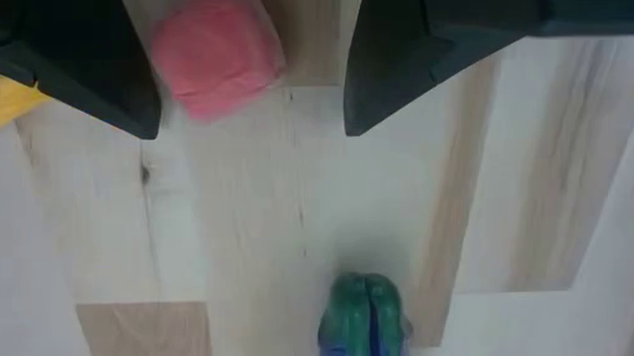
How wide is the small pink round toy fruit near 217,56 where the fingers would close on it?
2.7 centimeters.

